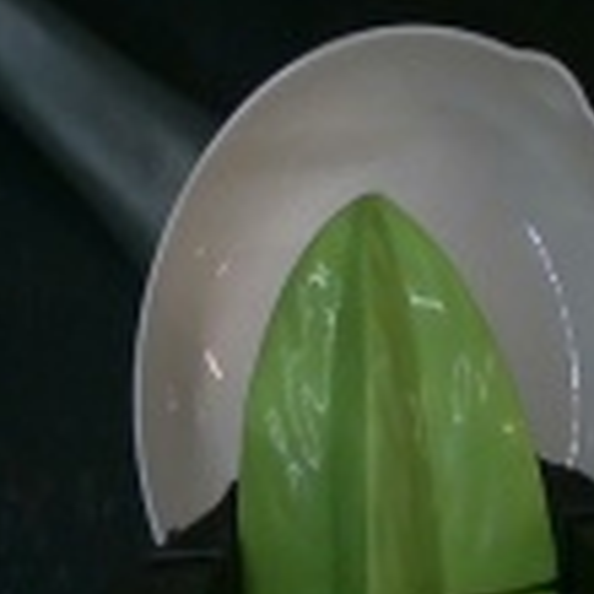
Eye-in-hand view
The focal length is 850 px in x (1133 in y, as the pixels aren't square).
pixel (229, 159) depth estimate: 5.8 inches.
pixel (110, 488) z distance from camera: 6.8 inches.
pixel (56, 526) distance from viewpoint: 6.9 inches.
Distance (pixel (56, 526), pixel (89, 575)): 0.4 inches.
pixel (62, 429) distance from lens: 7.0 inches.
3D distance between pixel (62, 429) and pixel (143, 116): 2.0 inches.
